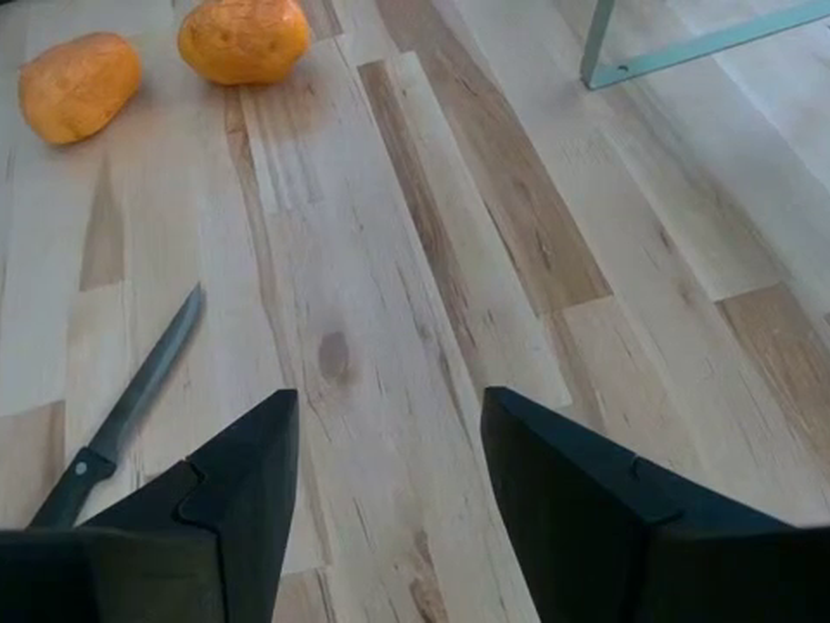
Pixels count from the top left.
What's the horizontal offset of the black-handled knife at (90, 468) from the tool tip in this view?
Left 14.3 centimetres
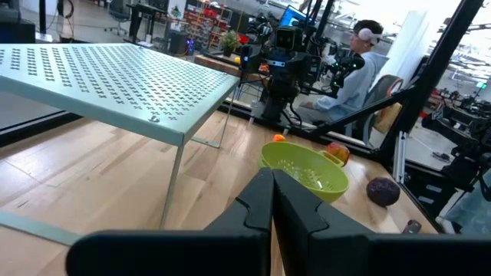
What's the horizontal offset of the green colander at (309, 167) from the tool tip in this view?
Right 10.3 centimetres
